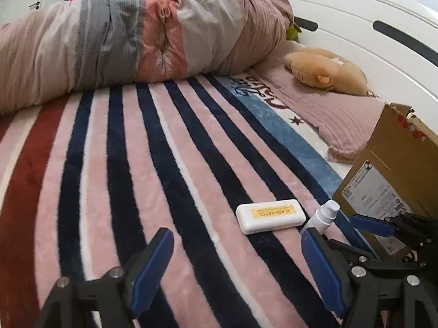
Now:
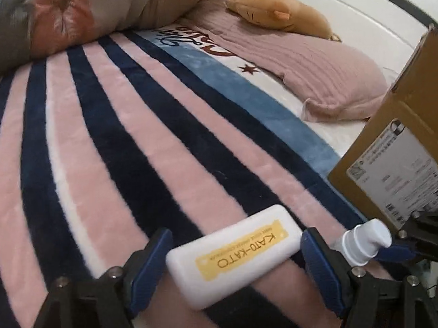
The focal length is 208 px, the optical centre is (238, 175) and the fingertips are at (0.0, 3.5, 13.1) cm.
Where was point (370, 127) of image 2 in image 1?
[354, 166]
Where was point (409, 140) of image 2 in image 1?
[375, 173]
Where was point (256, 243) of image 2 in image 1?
[279, 211]
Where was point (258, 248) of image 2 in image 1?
[280, 213]
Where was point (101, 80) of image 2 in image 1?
[198, 116]
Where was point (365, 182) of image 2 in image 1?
[352, 200]
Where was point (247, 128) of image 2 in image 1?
[287, 161]
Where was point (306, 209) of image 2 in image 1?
[312, 209]
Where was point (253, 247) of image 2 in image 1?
[277, 212]
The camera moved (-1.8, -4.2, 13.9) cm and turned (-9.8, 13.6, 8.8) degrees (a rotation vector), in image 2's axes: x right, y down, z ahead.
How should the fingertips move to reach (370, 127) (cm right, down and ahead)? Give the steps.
Same point in image 1: (354, 166)
Lens distortion: significant, but it mostly cancels in the depth
Corrected for the turn = (354, 166) rotated by (9.8, -13.6, -8.8) degrees = (293, 119)
Parallax in x = 293 - 370 = -77 px
Pixels from centre = 293 - 238 = 55 px
Depth = (focal length * move right - pixels from centre * move ahead) / parallax = (208 * (-1.8) - 55 * 13.9) / (-77) = (-374.4 - 764.5) / (-77) = -1138.9 / (-77) = 14.8 cm
Right of the camera ~ 11.4 cm
Down from the camera ~ -4.1 cm
From the fingertips = (right, down, depth) - fingertips = (11.4, -4.1, 14.8) - (0.0, 3.5, 13.1) = (11.4, -7.6, 1.7) cm
Between the fingers? no
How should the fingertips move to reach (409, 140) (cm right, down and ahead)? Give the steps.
Same point in image 1: (375, 173)
Lens distortion: too large to triangulate
Depth ~ 11.9 cm
Right of the camera ~ 13.4 cm
Down from the camera ~ -2.7 cm
From the fingertips = (right, down, depth) - fingertips = (13.4, -2.7, 11.9) - (0.0, 3.5, 13.1) = (13.4, -6.2, -1.2) cm
Between the fingers? no
